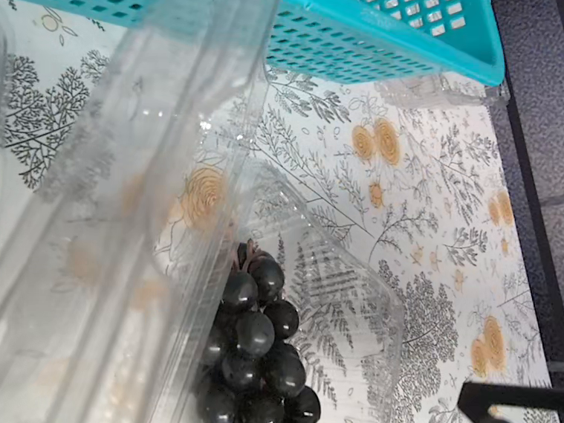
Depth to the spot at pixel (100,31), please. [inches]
That's 9 in.
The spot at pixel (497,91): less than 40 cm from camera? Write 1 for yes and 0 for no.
0
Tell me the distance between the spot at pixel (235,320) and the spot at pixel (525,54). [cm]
roughly 64 cm
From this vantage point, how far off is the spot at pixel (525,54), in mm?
The spot at pixel (525,54) sits about 707 mm away.
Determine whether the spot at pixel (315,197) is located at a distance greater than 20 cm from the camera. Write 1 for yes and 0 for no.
1
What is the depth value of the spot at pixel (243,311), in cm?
Roughly 23 cm.
